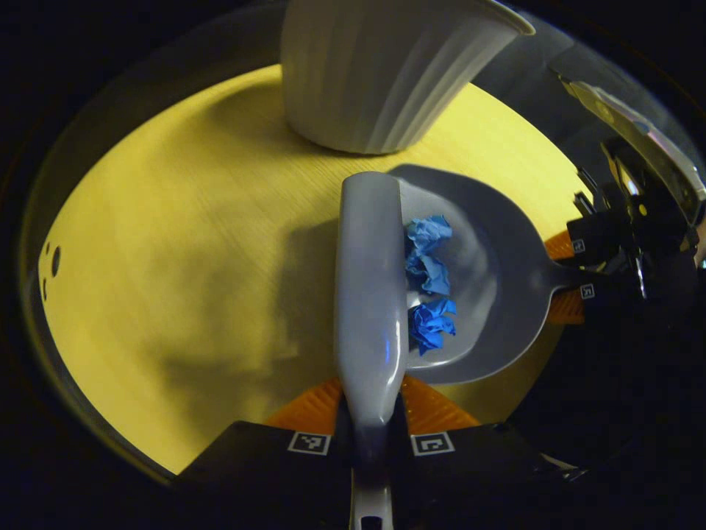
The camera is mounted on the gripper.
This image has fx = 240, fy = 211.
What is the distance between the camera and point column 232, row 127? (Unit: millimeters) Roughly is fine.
Approximately 224 millimeters.
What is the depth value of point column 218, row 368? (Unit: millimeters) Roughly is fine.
The camera is 162 millimeters from point column 218, row 368.
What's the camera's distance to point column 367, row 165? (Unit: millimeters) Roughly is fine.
230 millimeters from the camera.
